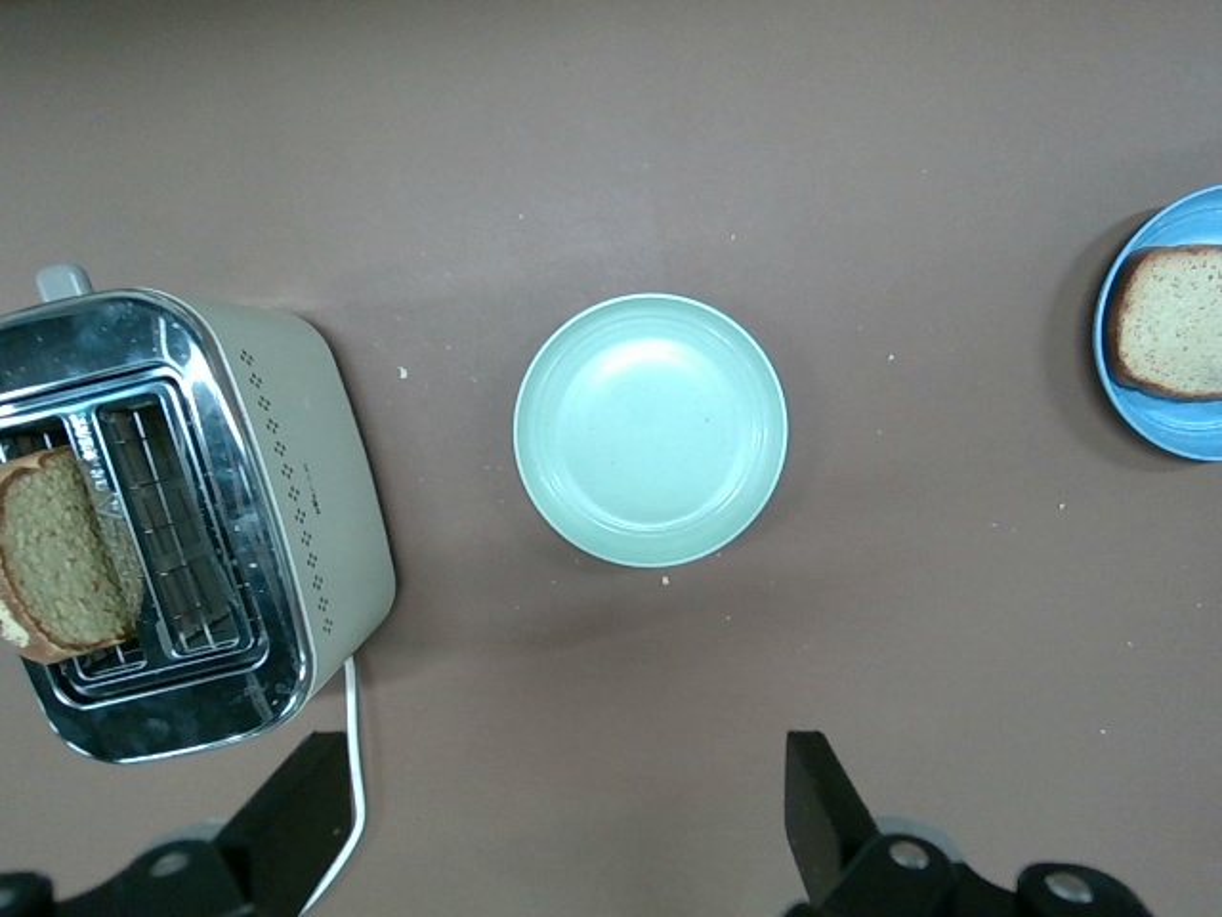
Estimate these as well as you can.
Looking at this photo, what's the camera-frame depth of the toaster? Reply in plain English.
The range from the camera to the toaster is 37.3 centimeters.

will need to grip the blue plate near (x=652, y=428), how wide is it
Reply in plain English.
To fit around the blue plate near (x=652, y=428), the fingers should spread 19.7 centimeters.

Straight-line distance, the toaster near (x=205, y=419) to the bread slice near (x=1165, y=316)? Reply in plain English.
Straight-line distance, the toaster near (x=205, y=419) to the bread slice near (x=1165, y=316): 62.4 centimeters.

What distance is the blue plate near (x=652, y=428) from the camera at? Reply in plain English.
Along the camera's viewing axis, the blue plate near (x=652, y=428) is 55.2 centimeters out.

